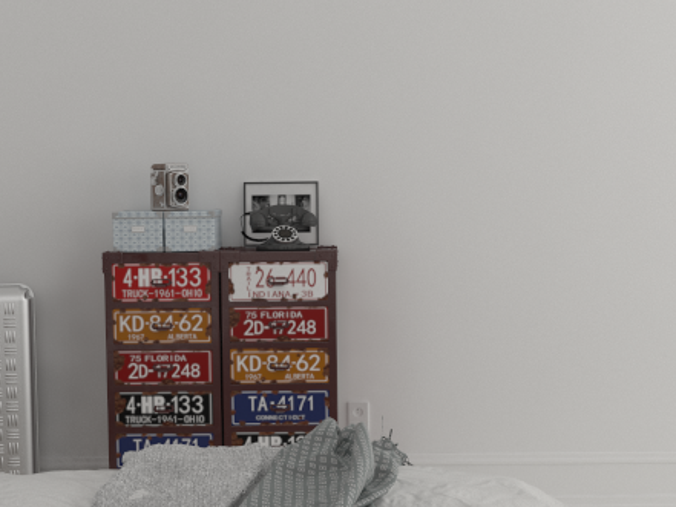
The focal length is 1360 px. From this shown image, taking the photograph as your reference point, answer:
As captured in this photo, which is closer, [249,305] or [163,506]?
[163,506]

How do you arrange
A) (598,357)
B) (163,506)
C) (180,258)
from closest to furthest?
1. (163,506)
2. (180,258)
3. (598,357)

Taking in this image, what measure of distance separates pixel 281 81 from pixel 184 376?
105 cm

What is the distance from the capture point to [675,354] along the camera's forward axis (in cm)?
466

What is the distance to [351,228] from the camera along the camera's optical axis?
183 inches

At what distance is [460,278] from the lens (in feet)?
15.3

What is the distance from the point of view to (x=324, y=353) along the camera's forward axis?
14.4 ft

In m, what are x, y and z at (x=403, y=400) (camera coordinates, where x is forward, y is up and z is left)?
(4.67, -0.51, -0.23)

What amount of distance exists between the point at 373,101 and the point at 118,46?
2.90ft

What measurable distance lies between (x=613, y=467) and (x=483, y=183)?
1.08m

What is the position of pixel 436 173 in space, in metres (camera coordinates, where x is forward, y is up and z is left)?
(4.63, 0.27, -0.33)

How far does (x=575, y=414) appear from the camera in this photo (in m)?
4.67

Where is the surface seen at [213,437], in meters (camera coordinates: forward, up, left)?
(4.40, -0.60, 0.40)

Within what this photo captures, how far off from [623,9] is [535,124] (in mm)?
480

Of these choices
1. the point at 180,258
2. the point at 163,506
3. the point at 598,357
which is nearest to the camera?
the point at 163,506

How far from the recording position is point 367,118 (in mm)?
4621

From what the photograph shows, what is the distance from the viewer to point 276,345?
14.4 ft

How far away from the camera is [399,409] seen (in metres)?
4.68

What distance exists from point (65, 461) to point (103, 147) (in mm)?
1093

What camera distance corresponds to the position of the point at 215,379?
14.4ft

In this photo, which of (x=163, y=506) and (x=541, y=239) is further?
(x=541, y=239)

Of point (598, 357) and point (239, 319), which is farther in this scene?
point (598, 357)

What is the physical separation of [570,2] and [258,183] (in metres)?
1.22
